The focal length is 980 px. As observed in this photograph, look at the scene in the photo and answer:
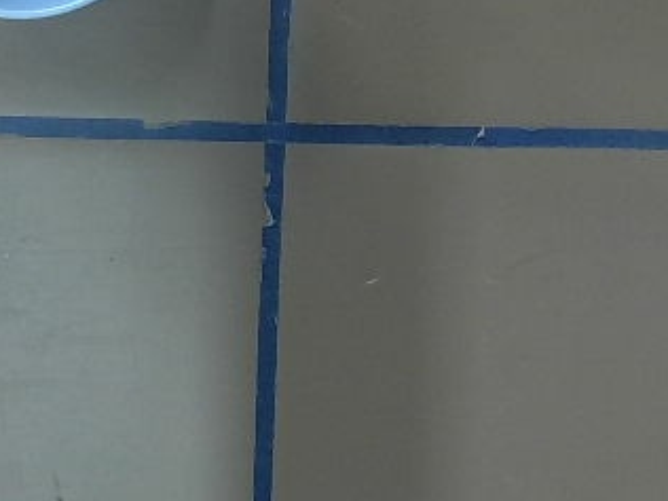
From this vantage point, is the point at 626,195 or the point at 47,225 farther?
the point at 626,195

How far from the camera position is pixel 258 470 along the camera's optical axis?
50.9 cm

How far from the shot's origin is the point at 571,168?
0.501m

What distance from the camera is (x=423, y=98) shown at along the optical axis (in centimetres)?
48.3

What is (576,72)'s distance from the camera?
491mm

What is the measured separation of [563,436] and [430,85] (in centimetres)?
19.6

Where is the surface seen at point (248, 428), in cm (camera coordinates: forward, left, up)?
(50.3, 4.4, -9.1)

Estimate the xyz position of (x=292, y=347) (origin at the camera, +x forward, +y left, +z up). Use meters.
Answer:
(0.498, 0.021, -0.049)

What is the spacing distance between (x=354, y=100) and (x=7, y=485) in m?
0.261

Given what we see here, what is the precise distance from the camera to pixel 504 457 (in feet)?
1.728

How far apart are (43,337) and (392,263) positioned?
0.583 feet

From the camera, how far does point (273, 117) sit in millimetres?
474

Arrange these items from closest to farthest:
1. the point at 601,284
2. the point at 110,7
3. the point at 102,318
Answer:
the point at 110,7 → the point at 102,318 → the point at 601,284

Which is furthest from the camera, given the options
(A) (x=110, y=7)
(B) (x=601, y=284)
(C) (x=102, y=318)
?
(B) (x=601, y=284)

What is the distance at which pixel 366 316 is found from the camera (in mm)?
501

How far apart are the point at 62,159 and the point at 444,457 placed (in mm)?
248

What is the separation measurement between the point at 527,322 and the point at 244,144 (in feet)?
0.561

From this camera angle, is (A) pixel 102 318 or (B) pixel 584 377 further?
(B) pixel 584 377

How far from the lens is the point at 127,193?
1.543 feet

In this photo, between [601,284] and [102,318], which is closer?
[102,318]

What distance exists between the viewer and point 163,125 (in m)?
0.467

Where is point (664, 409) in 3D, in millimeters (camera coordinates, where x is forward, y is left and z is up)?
(534, -171, -82)

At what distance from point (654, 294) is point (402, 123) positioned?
15.8cm
